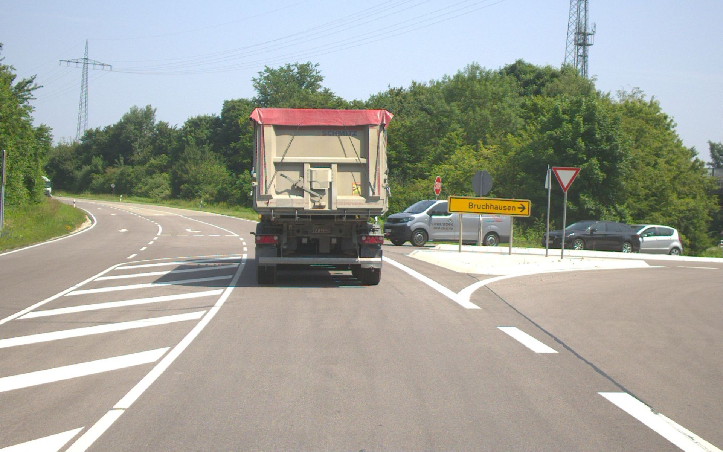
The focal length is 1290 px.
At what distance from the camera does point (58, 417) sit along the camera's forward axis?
9.20 m

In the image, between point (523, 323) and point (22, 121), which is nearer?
point (523, 323)

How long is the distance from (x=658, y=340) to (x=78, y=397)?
7963 millimetres

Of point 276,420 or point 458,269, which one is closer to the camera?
point 276,420

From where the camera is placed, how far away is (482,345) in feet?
47.6

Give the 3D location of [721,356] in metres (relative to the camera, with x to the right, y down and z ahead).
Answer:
(3.91, 1.45, 13.93)

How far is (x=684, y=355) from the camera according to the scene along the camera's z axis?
1403 centimetres

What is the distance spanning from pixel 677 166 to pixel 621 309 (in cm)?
5327

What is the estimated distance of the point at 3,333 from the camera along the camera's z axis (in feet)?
49.3

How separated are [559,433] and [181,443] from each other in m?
2.54

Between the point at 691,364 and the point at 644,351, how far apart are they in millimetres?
1080

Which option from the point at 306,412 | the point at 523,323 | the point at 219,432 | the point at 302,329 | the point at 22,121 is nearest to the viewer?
the point at 219,432

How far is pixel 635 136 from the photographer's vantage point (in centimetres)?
6750

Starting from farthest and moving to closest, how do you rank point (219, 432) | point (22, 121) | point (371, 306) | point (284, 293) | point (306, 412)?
point (22, 121) > point (284, 293) > point (371, 306) > point (306, 412) > point (219, 432)

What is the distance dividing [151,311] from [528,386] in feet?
27.9

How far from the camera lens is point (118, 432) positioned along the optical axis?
8705 mm

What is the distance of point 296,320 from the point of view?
1735 cm

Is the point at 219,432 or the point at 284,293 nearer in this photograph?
the point at 219,432

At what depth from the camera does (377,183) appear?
2381cm

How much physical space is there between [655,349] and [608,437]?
6067 mm

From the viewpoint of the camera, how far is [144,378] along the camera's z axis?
37.1ft

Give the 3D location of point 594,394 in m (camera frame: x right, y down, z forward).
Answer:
(1.94, 1.42, 10.65)

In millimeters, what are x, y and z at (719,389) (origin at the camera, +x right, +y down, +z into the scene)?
(3101, 1436, 11121)
